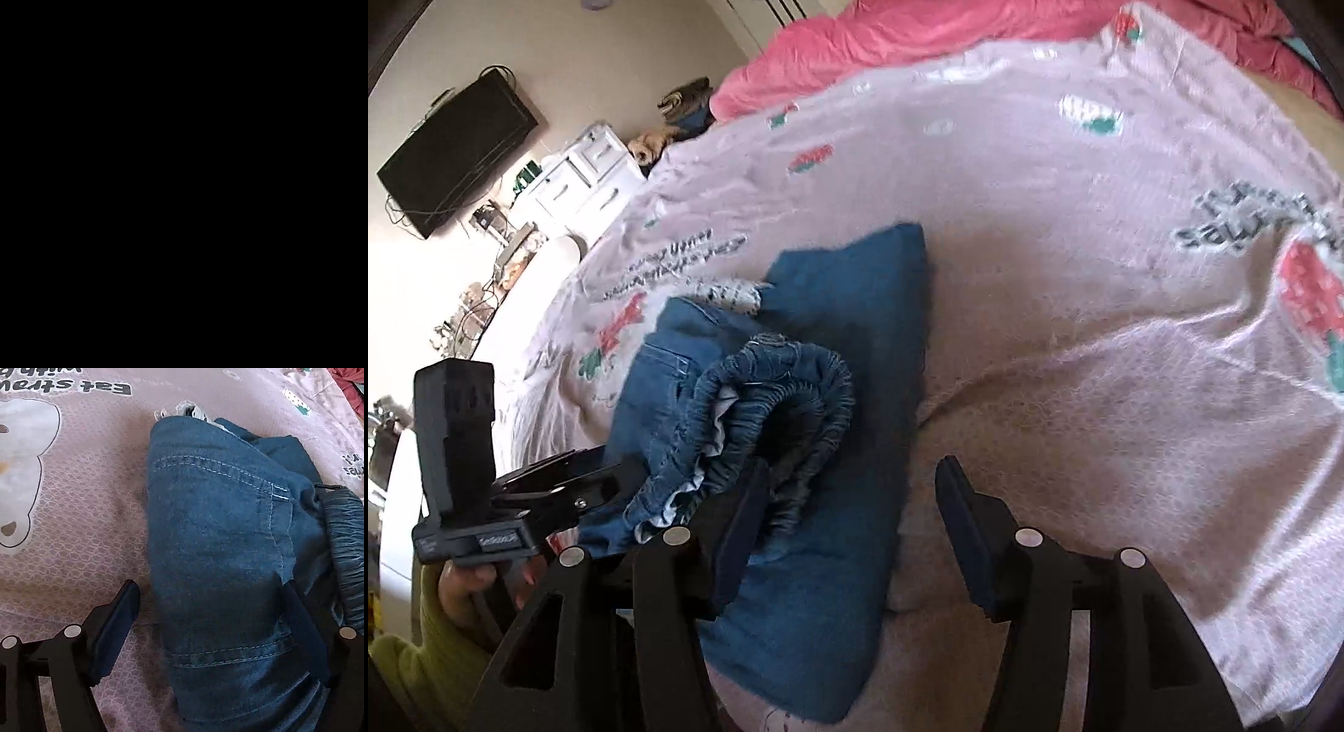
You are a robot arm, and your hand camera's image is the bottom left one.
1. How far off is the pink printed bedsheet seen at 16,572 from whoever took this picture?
Around 9.8 cm.
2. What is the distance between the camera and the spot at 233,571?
Around 10.3 cm.
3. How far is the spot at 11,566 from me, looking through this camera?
Around 9.9 cm.
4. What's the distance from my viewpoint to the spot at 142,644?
Around 11.0 cm.
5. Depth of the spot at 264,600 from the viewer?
Around 10.1 cm.
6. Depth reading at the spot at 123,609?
Around 9.6 cm.
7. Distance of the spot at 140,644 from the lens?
Around 11.0 cm.
